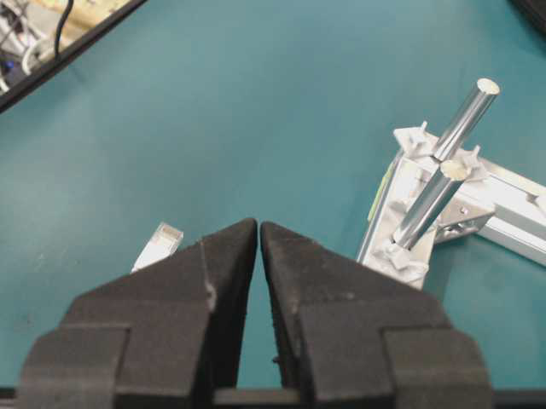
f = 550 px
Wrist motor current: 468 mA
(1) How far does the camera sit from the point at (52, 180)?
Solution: Around 279 mm
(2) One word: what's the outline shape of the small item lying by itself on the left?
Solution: Rectangular
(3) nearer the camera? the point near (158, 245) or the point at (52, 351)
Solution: The point at (52, 351)
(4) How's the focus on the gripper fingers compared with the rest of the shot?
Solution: Fingers slightly blurry, rest sharper
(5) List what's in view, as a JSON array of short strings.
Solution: ["black gripper fingers", "teal work surface", "white fixture with knobs", "two shiny metal rods", "small white object", "dark-edged area with cluttered items in the corner"]
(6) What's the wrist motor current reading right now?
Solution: The wrist motor current is 468 mA.
